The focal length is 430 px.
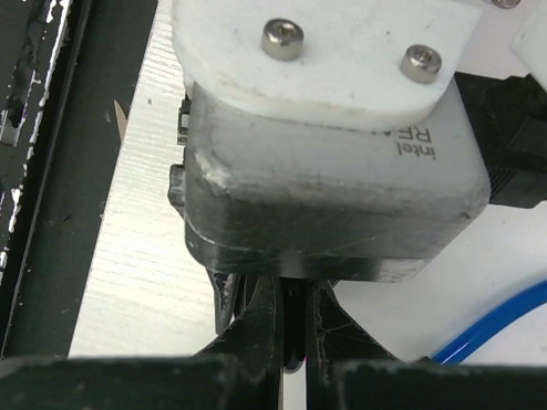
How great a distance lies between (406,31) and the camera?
61 mm

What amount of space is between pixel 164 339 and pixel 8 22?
195 mm

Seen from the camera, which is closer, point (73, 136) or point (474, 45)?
point (474, 45)

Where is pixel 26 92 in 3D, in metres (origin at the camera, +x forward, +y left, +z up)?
(0.250, 0.136, 0.062)

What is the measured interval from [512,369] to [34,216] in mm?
284

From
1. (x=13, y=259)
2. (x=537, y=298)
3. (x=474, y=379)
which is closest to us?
(x=474, y=379)

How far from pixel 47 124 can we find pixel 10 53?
0.134 feet

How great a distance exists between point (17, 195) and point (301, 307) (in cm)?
21.1

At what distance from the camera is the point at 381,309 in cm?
24.4

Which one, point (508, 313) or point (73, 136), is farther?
point (73, 136)

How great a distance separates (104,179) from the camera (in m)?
0.268

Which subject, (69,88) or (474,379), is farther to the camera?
(69,88)

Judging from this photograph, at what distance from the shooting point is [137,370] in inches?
1.36

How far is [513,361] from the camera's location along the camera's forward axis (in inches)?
9.50

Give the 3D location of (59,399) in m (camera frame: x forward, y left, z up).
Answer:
(0.033, 0.016, -0.015)

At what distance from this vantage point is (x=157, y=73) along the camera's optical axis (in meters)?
0.249

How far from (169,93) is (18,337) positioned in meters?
0.177

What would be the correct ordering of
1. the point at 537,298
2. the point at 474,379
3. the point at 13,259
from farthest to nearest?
1. the point at 13,259
2. the point at 537,298
3. the point at 474,379

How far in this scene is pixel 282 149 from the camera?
0.054 meters

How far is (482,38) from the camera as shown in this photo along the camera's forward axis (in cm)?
23.9

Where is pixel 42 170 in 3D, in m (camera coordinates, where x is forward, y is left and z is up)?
(0.262, 0.134, 0.020)

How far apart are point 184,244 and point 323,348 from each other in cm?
18.0

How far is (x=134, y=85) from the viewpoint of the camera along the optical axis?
10.44 inches
